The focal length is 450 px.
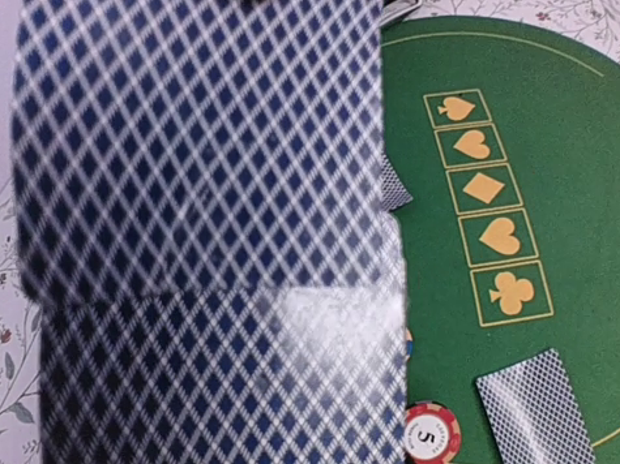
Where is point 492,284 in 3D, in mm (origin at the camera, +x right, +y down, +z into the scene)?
(131, 37, 299)

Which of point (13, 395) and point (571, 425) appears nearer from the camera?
point (571, 425)

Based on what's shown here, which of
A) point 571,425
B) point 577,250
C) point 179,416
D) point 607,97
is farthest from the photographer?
point 607,97

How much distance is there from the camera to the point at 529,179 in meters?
0.333

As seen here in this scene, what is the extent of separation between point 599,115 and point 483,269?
20.5 centimetres

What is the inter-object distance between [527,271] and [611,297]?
0.069m

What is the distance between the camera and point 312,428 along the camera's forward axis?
0.203 feet

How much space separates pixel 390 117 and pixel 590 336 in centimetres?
25.0

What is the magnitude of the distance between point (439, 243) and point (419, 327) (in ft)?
0.220

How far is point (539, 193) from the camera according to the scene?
32.5 cm

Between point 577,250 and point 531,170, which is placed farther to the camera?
point 531,170

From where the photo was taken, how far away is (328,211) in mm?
68

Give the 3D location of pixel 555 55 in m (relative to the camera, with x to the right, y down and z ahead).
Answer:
(0.259, -0.185, 0.396)

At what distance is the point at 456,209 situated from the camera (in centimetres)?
33.4

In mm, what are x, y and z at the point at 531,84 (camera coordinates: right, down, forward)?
(217, -144, 382)

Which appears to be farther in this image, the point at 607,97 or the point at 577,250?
the point at 607,97

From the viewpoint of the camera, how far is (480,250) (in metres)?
0.313

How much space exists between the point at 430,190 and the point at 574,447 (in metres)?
0.220

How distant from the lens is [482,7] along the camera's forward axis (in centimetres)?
45.7

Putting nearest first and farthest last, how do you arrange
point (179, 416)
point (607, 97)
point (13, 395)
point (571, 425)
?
point (179, 416) → point (571, 425) → point (13, 395) → point (607, 97)

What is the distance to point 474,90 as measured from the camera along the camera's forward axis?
39.1 cm

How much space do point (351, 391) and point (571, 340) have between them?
269mm

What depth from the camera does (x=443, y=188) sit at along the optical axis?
1.134 feet
